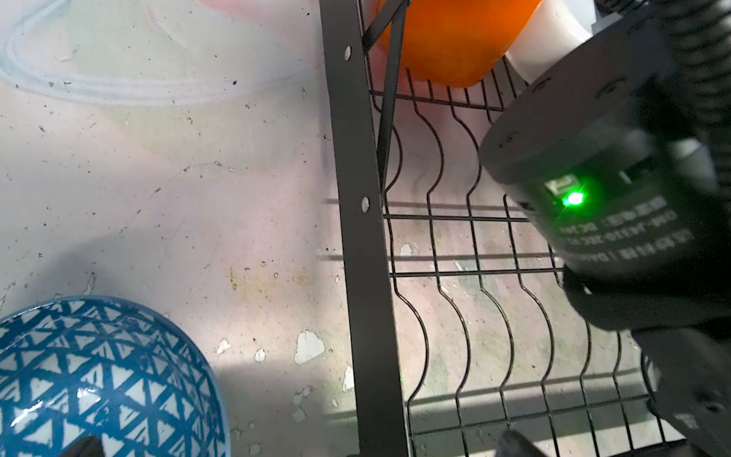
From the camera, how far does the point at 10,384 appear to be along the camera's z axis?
149mm

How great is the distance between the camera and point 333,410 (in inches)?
9.84

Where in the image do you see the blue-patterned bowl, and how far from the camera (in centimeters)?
[52,404], 16.4 centimeters

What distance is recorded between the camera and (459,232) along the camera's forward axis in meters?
0.324

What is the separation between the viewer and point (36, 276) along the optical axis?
19.0 centimetres

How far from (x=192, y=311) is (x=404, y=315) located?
143 millimetres

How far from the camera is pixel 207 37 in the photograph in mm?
269

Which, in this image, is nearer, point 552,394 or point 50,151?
point 50,151

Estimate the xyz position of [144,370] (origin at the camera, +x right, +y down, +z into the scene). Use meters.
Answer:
(-0.106, 0.064, 0.176)

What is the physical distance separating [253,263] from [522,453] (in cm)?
18.9

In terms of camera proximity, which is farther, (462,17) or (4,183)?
(462,17)

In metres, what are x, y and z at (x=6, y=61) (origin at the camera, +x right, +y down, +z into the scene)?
(-0.218, -0.095, 0.204)

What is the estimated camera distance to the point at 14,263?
18.6cm

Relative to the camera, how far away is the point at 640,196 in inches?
3.76

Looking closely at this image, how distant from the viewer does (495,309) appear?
0.319 metres

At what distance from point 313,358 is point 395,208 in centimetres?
11.9

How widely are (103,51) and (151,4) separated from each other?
0.166ft

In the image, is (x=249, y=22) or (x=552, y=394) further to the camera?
(x=552, y=394)
